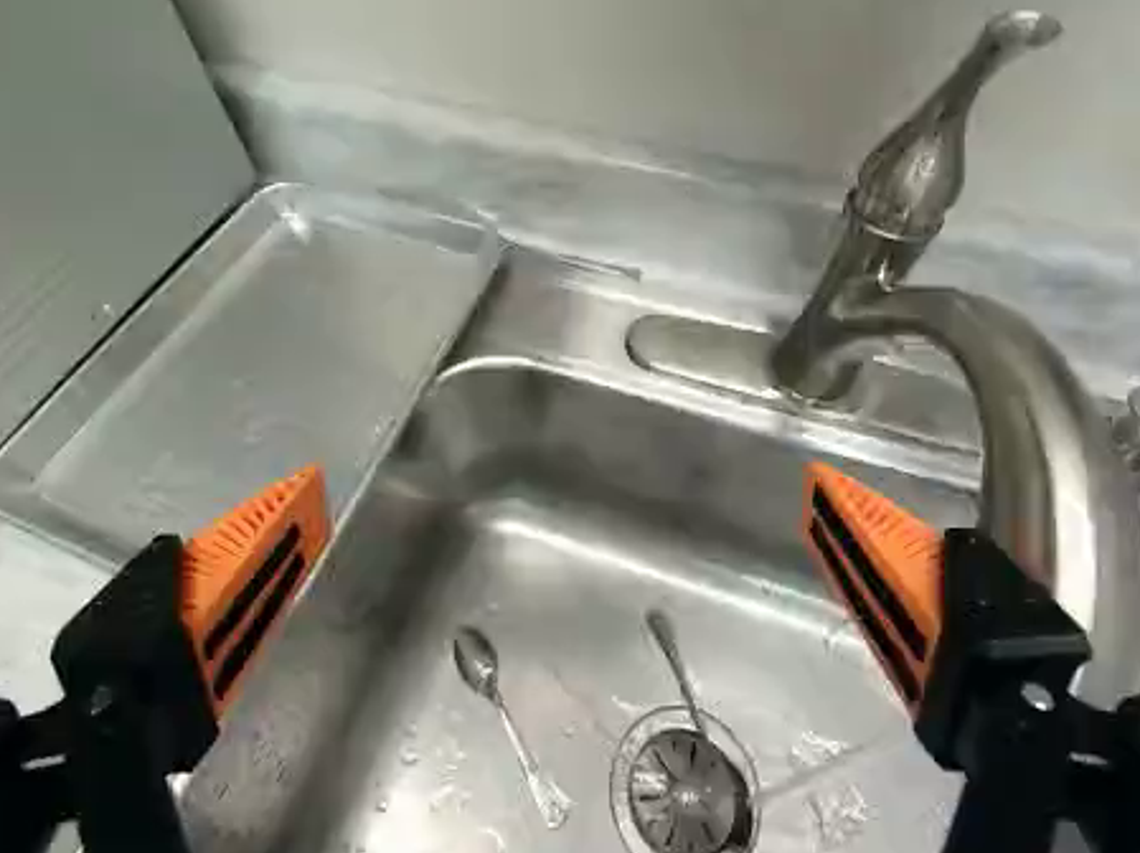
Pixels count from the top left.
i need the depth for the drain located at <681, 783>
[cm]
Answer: 46.8 centimetres
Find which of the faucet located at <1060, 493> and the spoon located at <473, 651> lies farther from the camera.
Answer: the spoon
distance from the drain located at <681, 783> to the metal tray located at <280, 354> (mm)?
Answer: 456 millimetres
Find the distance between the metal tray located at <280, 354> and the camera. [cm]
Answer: 46.0 centimetres
